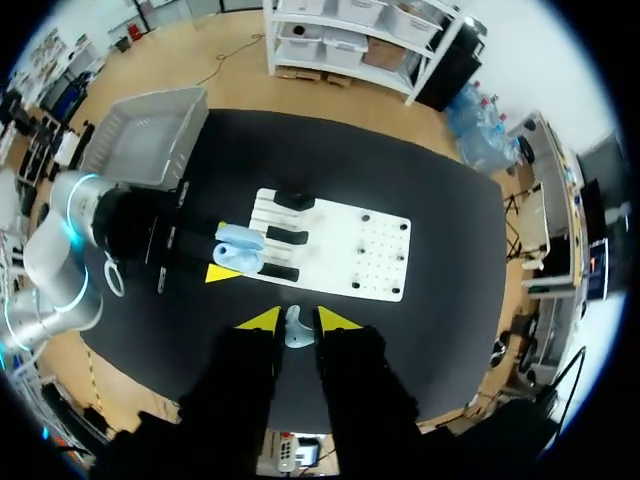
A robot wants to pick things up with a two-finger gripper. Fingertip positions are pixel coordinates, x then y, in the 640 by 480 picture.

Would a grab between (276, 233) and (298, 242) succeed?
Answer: No

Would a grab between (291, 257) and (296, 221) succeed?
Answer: Yes

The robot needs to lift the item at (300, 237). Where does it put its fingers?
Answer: [[284, 249], [289, 226]]

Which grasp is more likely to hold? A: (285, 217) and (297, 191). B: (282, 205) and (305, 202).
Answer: A

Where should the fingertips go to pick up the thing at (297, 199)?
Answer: [[290, 217], [297, 192]]

